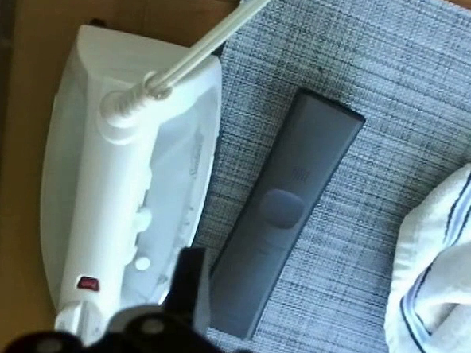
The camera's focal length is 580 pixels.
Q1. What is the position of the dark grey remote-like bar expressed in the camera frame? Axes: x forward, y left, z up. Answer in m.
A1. 0.421, -0.020, -0.015

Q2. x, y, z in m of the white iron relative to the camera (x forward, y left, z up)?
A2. 0.301, 0.081, 0.002

